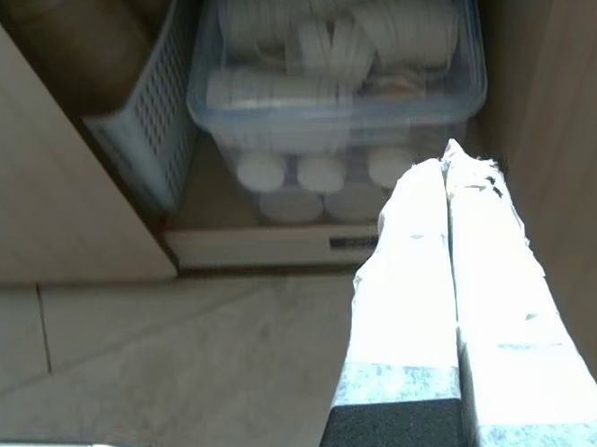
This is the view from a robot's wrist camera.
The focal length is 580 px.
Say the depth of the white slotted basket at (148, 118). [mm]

Around 693 mm

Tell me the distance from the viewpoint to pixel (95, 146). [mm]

Around 582 mm

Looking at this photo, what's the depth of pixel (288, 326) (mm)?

Around 792 mm

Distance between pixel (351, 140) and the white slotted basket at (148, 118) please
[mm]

Around 246 mm

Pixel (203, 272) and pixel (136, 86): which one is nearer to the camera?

Pixel (136, 86)

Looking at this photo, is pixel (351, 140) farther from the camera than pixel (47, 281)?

No

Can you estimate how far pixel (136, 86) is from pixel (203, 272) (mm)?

Around 296 mm

